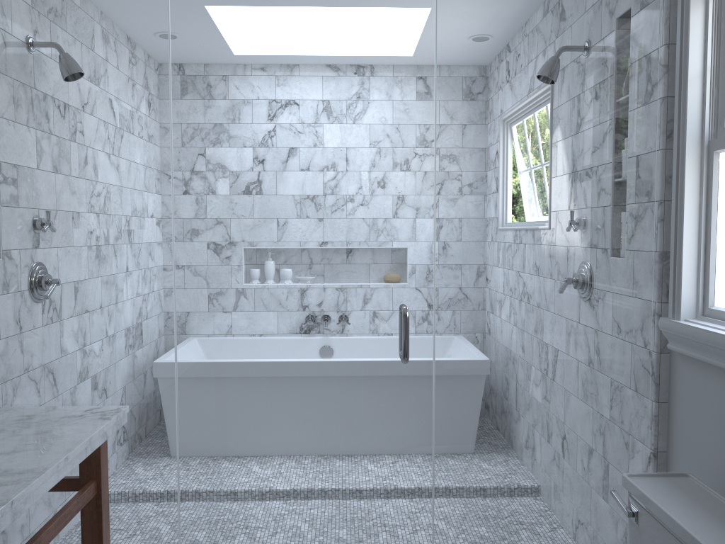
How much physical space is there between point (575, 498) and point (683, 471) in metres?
2.81

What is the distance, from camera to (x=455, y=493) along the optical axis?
4.61m

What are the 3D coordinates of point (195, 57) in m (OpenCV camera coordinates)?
(-1.81, -2.32, 6.79)

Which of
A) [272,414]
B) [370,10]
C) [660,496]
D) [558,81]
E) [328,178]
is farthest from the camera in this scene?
[370,10]

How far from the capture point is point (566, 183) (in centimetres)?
547

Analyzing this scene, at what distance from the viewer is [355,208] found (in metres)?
6.39

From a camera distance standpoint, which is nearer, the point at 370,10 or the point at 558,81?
the point at 558,81

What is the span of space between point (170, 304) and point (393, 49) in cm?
361

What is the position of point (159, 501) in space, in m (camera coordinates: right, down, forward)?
(-1.46, 1.65, 4.52)

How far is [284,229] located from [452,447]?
2660 mm

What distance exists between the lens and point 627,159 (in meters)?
5.16

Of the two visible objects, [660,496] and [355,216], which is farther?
[355,216]

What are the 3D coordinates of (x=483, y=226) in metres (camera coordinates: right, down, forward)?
(1.26, -0.47, 6.51)

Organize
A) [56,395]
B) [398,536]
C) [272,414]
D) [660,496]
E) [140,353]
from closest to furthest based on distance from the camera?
1. [660,496]
2. [398,536]
3. [56,395]
4. [272,414]
5. [140,353]

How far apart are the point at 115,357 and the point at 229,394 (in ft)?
3.28

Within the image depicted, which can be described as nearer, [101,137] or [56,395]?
[56,395]

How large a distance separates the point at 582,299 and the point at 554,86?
223 centimetres

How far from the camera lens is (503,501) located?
466 centimetres

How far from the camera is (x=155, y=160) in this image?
21.2 feet

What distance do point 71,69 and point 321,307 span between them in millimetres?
3012

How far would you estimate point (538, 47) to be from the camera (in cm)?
627

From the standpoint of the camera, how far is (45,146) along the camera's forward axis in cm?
525

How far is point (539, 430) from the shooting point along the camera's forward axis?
4952 millimetres
